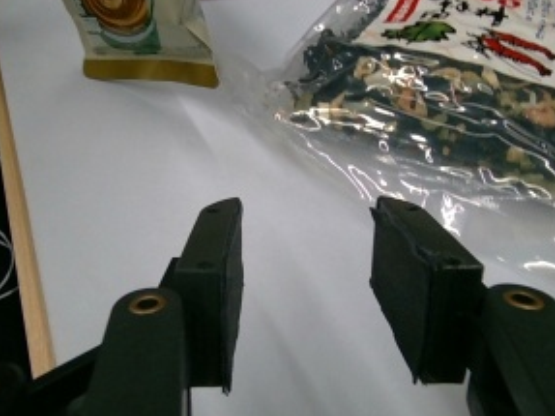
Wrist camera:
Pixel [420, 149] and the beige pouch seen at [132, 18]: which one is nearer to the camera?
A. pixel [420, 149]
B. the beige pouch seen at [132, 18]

A

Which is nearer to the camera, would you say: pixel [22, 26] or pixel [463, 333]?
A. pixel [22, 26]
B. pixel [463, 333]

B

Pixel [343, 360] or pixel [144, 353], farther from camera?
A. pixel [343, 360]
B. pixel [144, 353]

A

